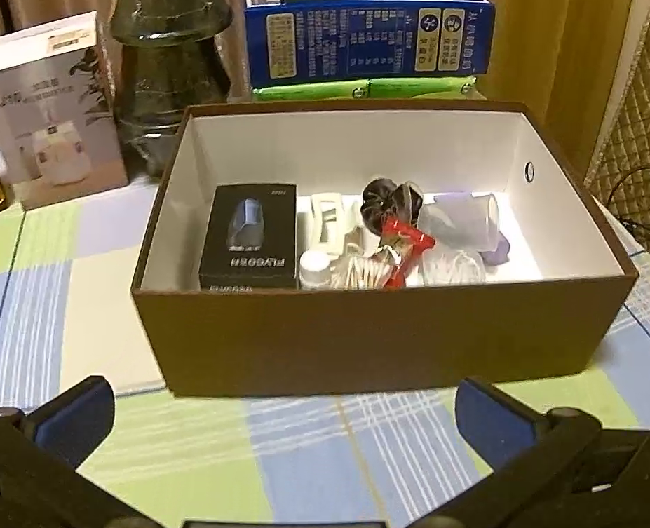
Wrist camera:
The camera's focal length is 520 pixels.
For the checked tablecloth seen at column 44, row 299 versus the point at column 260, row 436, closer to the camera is the point at column 260, row 436.
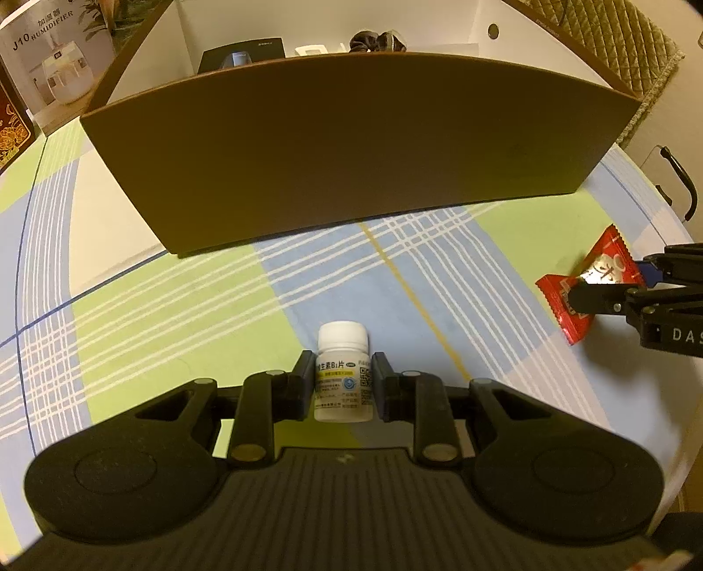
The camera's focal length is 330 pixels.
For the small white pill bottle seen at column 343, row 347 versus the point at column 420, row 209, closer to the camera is the small white pill bottle seen at column 343, row 347.
